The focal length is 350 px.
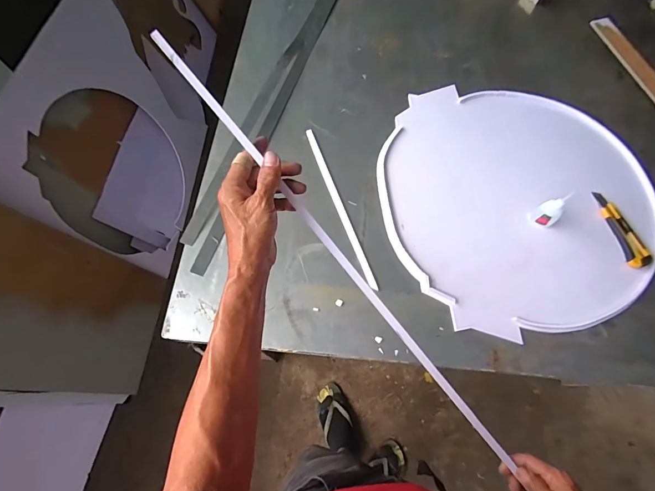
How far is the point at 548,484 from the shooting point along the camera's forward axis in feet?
1.490

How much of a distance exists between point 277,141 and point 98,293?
84.2 cm

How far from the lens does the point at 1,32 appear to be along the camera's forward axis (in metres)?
0.977

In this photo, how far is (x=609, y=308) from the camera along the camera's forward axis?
615mm

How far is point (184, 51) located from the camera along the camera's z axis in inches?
69.13

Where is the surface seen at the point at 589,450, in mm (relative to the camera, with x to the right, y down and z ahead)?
(898, 706, 1174)

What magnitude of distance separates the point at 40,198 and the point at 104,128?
0.378 m

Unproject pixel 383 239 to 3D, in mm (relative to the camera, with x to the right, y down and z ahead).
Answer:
(111, -12, 694)

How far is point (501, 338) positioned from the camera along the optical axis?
61.0 cm

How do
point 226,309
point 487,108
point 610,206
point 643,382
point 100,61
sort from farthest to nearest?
point 100,61, point 487,108, point 610,206, point 643,382, point 226,309

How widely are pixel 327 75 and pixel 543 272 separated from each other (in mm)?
655

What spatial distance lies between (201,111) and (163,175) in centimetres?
37.2

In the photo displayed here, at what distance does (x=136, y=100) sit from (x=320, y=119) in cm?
96.7

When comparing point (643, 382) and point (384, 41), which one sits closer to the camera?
point (643, 382)

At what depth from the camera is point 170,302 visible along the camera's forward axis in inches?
25.37

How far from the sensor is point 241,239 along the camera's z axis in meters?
0.367

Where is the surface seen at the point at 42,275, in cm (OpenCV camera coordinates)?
(-82.4, 8.9, 104.3)

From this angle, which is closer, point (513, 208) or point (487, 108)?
point (513, 208)

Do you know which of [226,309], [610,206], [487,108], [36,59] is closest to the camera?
[226,309]

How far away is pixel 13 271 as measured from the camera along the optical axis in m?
0.977

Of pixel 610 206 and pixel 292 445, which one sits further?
pixel 292 445

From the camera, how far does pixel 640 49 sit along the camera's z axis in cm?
93.8

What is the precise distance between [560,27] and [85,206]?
5.017ft
